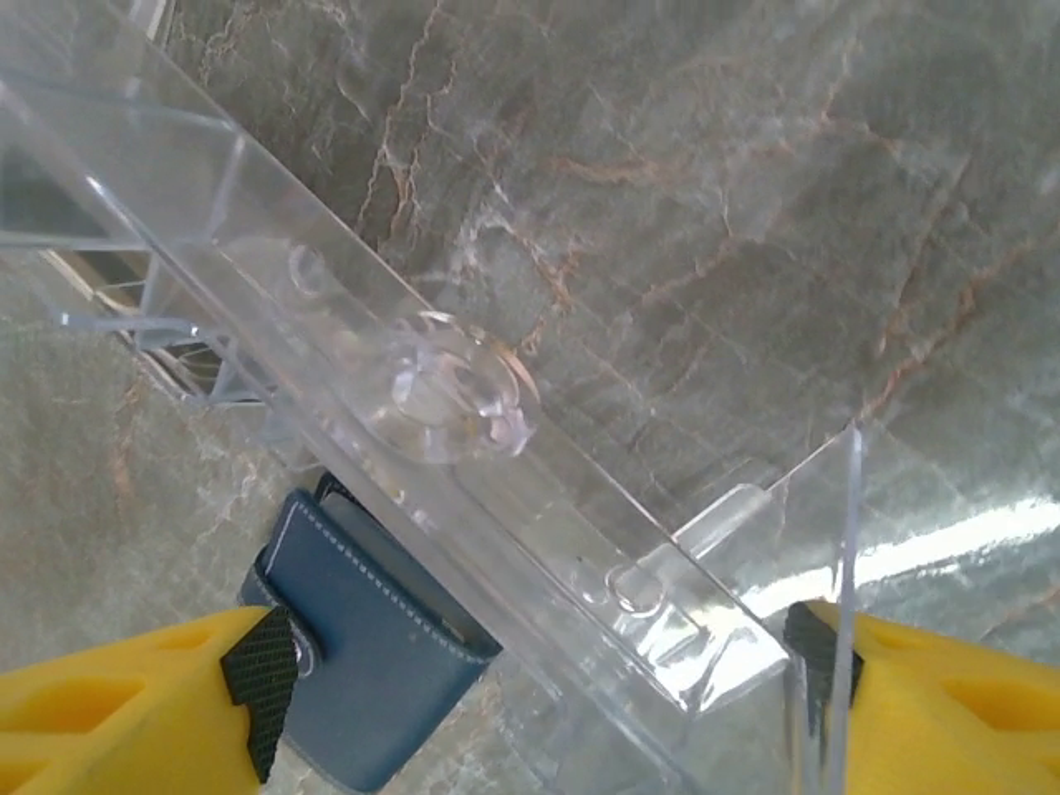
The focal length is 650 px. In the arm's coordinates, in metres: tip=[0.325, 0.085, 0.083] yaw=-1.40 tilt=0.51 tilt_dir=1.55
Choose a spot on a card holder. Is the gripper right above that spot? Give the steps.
Card holder: pixel (388, 646)
Going straight down, the gripper lands at: (679, 457)
Offset right in the picture ≈ -0.074 m
Offset up in the picture ≈ -0.068 m
Picture right, in the arm's axes = (cos(yaw), sin(yaw)) = (cos(-1.40), sin(-1.40)) = (0.170, -0.985)
Picture up, in the arm's axes = (-sin(yaw), cos(yaw)) = (0.985, 0.170)
Move = offset right × picture right + offset up × picture up = -0.074 × (0.170, -0.985) + (-0.068) × (0.985, 0.170) = (-0.080, 0.061) m
Target = tip + move = (0.325, 0.085) + (-0.080, 0.061) = (0.245, 0.146) m
Distance to move = √((-0.080)² + 0.061²) = 0.101 m
Lined up (within 0.02 m)? 0.101 ≥ 0.02, so no
